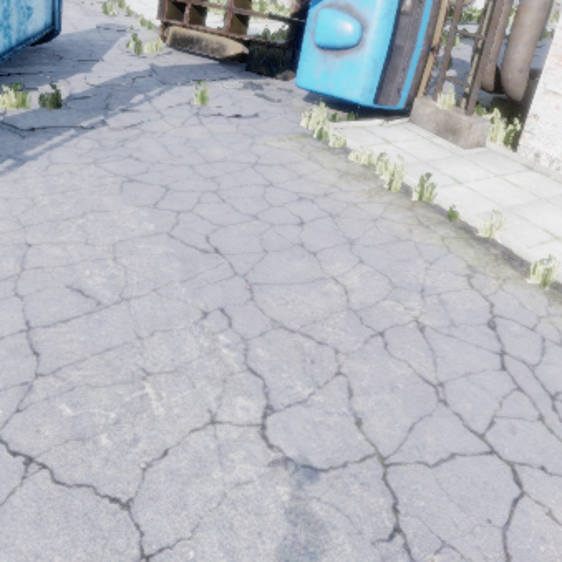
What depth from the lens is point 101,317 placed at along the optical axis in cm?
566

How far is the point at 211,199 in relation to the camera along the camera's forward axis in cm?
797

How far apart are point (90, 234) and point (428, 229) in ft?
15.8

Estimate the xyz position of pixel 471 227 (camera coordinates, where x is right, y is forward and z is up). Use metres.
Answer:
(2.91, 8.09, 0.86)

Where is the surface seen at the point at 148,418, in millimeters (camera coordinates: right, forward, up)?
(-1127, 4738, -1120)

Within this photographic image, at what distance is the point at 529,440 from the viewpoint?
4.98 m

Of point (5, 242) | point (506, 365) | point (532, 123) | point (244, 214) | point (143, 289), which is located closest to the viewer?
point (506, 365)

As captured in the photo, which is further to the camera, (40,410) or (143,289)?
(143,289)

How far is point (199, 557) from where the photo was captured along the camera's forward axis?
3.91 m

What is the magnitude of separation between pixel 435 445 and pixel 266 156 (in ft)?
20.3

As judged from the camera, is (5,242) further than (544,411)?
Yes

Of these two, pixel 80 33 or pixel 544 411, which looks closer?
pixel 544 411

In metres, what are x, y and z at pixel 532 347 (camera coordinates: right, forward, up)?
(2.76, 6.00, -0.67)

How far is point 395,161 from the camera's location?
32.7 feet

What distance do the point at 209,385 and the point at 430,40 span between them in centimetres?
992

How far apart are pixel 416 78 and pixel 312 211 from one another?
5808 mm

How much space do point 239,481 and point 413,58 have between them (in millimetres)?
10001

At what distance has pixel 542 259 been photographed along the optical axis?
6.96 metres

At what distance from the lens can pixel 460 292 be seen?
669cm

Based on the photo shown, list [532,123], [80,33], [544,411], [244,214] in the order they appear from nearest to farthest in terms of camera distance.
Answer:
[544,411] → [244,214] → [532,123] → [80,33]

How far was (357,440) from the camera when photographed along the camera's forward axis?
189 inches

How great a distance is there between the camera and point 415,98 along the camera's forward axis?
11699 mm

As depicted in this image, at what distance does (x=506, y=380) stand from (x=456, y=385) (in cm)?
56
